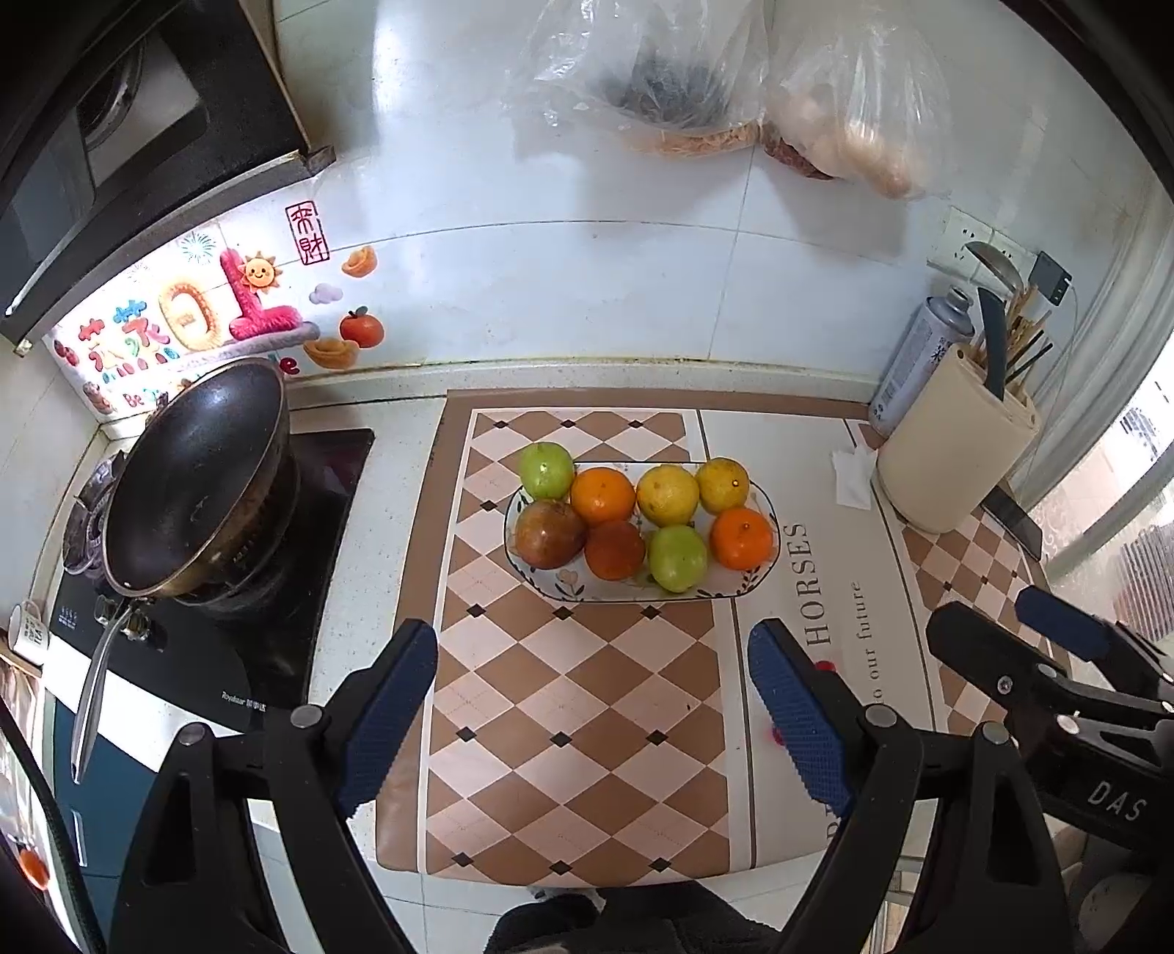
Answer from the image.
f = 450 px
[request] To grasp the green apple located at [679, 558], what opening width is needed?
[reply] 2.1 inches, roughly.
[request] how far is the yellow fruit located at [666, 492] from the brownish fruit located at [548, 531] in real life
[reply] Close to 4.7 inches.
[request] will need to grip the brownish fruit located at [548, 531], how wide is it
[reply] Somewhere near 2.6 inches.
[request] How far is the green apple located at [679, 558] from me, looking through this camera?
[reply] That's 15.4 inches.
